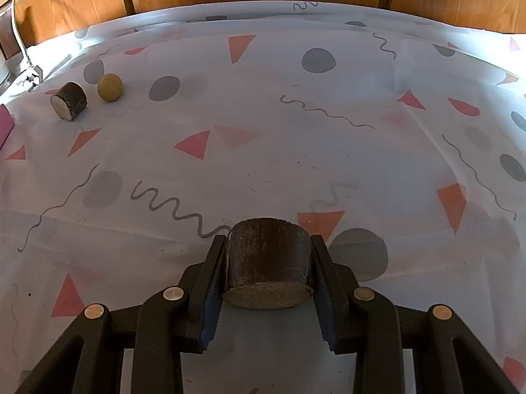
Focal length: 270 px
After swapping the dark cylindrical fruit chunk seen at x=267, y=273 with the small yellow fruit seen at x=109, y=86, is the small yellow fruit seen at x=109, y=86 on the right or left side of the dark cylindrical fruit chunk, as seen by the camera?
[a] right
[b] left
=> a
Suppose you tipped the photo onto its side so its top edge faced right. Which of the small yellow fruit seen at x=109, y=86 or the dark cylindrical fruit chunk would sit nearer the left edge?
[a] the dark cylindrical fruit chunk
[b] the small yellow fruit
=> a
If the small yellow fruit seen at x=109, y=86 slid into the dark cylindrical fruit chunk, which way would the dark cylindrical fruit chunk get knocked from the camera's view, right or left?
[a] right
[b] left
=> a
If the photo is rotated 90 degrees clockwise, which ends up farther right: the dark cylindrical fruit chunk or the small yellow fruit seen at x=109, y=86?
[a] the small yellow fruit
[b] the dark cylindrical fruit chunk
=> a
